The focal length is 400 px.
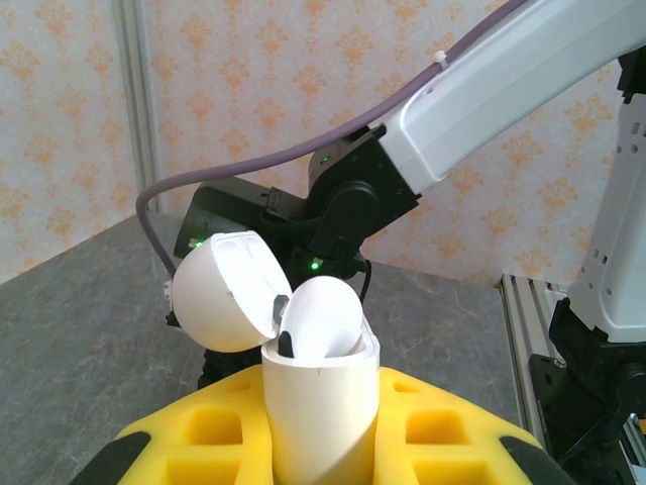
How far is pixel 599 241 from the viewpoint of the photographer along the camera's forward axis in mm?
330

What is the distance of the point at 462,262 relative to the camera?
2.349ft

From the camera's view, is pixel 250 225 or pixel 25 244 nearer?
pixel 250 225

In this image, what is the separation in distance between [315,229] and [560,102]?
503 millimetres

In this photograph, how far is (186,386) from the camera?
432 mm

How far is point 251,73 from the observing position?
68.9cm

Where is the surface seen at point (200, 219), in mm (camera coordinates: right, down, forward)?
(-82, -16, 277)

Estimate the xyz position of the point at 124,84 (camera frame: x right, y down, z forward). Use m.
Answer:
(-0.362, -0.298, 0.738)

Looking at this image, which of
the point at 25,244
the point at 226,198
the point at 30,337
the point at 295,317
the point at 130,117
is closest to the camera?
the point at 295,317

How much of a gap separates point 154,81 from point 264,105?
8.97 inches

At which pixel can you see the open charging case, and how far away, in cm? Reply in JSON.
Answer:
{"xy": [322, 405], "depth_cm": 6.2}

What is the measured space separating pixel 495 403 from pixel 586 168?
1.280ft

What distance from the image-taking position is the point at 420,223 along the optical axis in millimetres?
711

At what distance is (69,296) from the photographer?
1.812ft

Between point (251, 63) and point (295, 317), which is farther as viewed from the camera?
point (251, 63)

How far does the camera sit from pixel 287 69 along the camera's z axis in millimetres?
669

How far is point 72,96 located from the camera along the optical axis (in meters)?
0.644

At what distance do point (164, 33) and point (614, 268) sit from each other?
755 millimetres
